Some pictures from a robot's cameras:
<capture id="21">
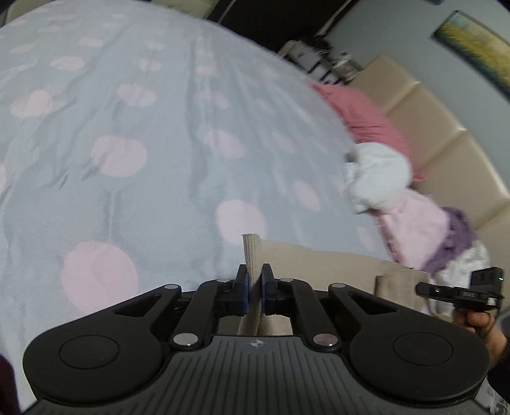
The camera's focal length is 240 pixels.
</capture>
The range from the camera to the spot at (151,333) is 0.06 metres.
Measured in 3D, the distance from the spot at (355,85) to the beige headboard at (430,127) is 0.58 metres.
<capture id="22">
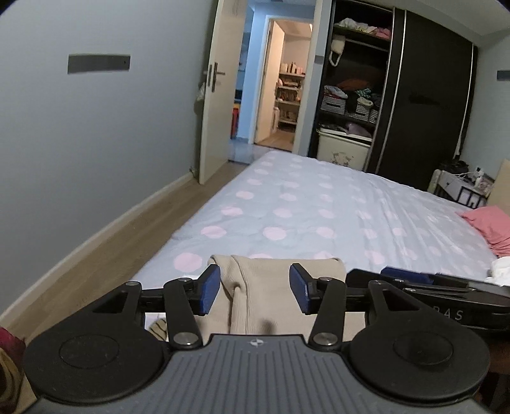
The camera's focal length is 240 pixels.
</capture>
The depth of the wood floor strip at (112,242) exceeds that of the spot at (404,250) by 0.51 metres.
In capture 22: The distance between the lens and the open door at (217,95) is 1.83 metres.
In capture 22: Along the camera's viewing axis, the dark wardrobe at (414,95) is 1.78 metres out.
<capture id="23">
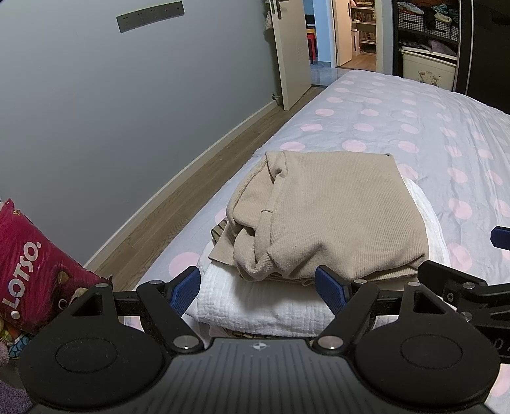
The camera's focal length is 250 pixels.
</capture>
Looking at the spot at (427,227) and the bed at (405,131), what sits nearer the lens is the spot at (427,227).
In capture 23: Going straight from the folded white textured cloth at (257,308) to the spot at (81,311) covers 0.17 metres.
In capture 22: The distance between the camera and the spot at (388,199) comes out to 1.13 metres.
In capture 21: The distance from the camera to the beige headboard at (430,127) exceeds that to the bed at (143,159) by 0.72 metres.
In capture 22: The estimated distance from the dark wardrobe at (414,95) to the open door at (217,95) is 1.93 metres.
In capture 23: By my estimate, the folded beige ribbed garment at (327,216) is 0.19 metres from the camera.
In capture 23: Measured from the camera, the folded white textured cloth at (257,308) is 0.21 metres away.
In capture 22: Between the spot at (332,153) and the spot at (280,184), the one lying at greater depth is the spot at (332,153).
